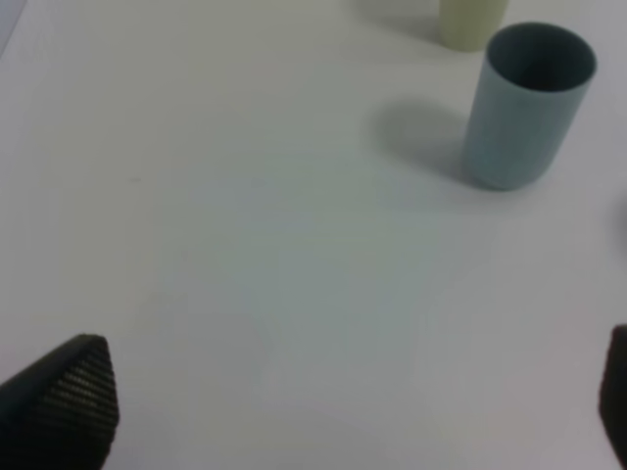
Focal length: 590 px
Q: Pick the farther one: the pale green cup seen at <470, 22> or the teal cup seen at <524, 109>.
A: The pale green cup.
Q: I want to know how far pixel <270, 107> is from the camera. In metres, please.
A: Approx. 0.510 m.
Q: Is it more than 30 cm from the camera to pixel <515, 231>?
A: Yes.
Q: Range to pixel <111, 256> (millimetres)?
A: Approx. 422 mm.
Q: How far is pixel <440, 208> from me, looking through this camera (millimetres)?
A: Approx. 441 mm.
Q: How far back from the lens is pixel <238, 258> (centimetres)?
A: Approx. 41.7 cm.
